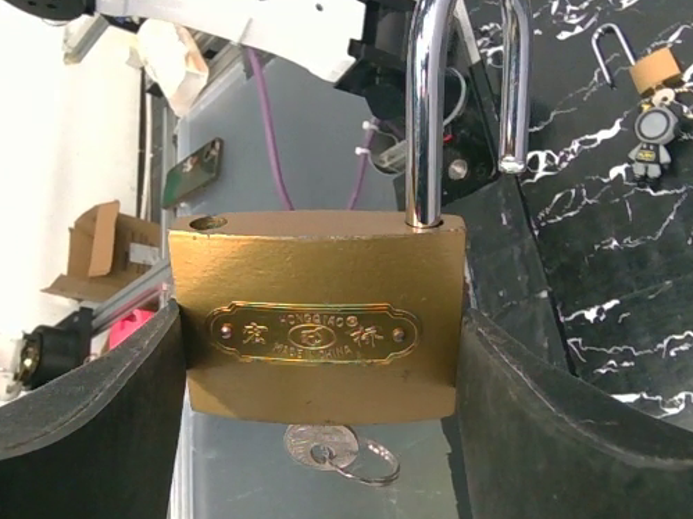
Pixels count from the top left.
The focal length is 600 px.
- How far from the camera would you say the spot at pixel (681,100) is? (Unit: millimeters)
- 429 millimeters
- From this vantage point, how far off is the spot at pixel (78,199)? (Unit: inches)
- 96.8 inches
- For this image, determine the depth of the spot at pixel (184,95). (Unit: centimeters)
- 95.6 centimeters
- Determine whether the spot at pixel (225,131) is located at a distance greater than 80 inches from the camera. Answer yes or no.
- no
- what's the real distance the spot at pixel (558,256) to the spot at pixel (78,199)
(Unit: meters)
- 2.377 meters
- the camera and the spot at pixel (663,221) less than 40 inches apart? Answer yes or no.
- yes
